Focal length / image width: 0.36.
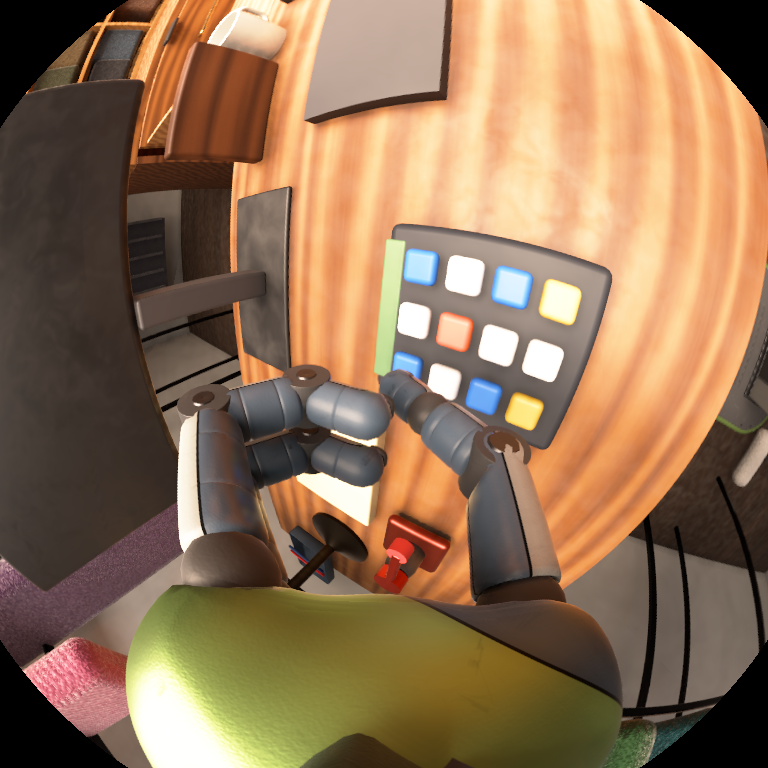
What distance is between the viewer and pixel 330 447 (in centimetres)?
9.4

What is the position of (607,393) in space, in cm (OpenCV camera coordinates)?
(18.7, 0.8, 18.1)

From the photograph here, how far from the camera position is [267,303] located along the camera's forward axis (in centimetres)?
35.5

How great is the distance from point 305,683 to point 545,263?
0.713 feet

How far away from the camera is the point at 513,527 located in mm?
54

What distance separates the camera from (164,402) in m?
1.430

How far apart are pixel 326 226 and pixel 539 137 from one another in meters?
0.229

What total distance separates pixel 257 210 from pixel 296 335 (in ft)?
0.618

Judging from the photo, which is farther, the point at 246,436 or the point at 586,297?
the point at 586,297

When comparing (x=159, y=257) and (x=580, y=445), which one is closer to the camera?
(x=580, y=445)

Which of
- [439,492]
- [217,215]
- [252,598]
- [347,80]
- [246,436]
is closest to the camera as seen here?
[252,598]

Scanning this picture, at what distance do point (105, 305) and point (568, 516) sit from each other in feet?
1.759

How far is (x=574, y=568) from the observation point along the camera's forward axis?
252 mm

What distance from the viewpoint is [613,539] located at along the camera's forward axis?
21.0cm

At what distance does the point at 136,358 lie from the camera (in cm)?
21.9

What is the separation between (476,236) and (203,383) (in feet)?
6.626

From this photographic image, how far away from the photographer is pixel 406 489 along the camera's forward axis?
0.357 m

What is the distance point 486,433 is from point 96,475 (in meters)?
0.398

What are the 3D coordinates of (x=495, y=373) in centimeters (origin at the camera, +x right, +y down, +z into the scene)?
(8.9, -0.8, 21.0)

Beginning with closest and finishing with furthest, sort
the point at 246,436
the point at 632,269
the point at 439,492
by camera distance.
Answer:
the point at 246,436, the point at 632,269, the point at 439,492

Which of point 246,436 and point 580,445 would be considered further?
point 580,445

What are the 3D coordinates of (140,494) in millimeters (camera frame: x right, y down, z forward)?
(-325, 147, 249)

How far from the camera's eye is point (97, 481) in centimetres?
19.0
